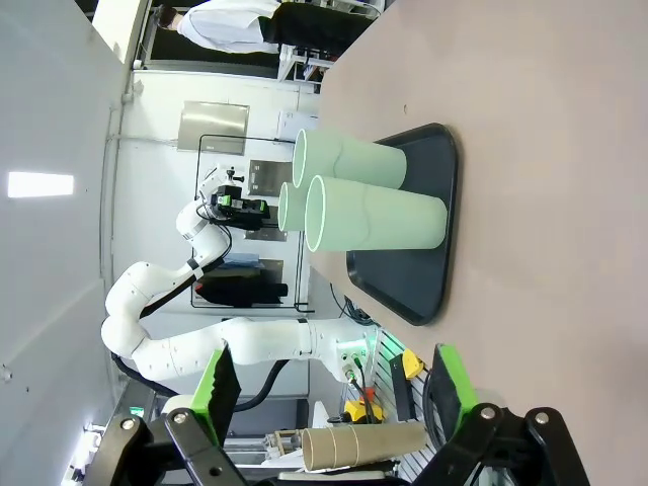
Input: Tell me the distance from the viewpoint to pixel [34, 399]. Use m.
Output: 1.99 m, roughly.
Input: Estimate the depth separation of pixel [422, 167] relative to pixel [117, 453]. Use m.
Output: 0.40 m more distance.
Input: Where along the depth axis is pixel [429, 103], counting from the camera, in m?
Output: It's 0.47 m away.
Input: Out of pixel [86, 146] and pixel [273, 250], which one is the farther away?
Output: Pixel [273, 250] lies farther out.
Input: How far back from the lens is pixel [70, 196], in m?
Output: It's roughly 2.74 m from the lens.
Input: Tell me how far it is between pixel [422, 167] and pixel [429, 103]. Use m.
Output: I'd say 0.09 m.
